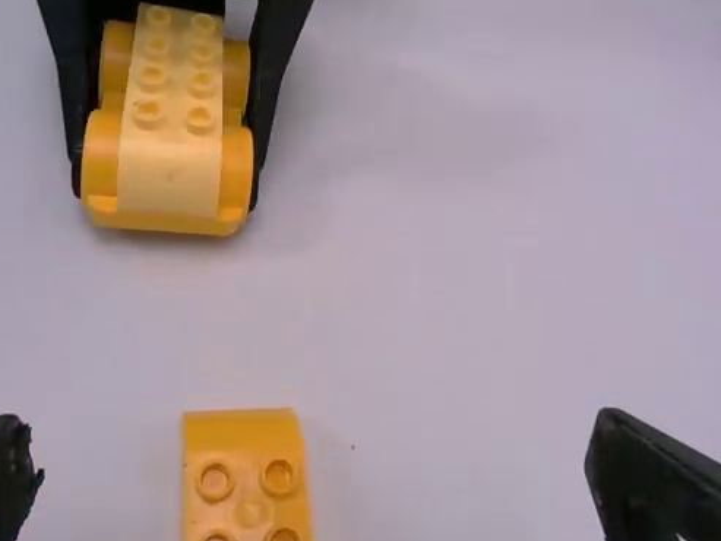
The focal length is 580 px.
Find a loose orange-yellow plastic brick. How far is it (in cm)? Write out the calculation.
Position in the image: (247, 492)
Endpoints: (182, 493), (309, 493)
Span in the image = 309 - 182 = 127 px
Real span: about 3.2 cm
Depth = focal length * real span / span in the image = 580 * 3.2 / 127 = 14.6 cm
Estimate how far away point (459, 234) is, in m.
0.235
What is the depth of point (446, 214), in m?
0.240
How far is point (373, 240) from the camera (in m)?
0.225
